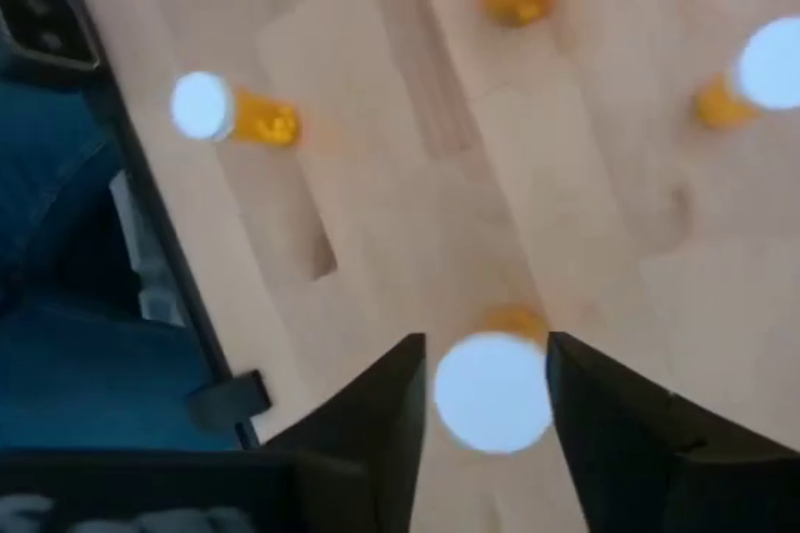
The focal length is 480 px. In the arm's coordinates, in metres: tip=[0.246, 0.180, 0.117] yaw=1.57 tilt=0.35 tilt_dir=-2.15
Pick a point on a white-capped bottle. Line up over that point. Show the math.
White-capped bottle: at (492, 388)
Going straight down, the gripper lands at: (538, 264)
Gap right in the image ≈ -0.009 m
Gap up in the image ≈ -0.036 m
Image right, in the arm's axes = (cos(yaw), sin(yaw)) = (cos(1.57), sin(1.57)) = (0.001, 1.000)
Image up, in the arm's axes = (-sin(yaw), cos(yaw)) = (-1.000, 0.001)
Move = gap right × image right + gap up × image up = -0.009 × (0.001, 1.000) + (-0.036) × (-1.000, 0.001) = (0.036, -0.009) m
Target = tip + move = (0.246, 0.180) + (0.036, -0.009) = (0.282, 0.171) m
Distance to move = √(0.036² + (-0.009)²) = 0.037 m
Lined up before the move (within 0.02 m)? 0.037 ≥ 0.02, so no
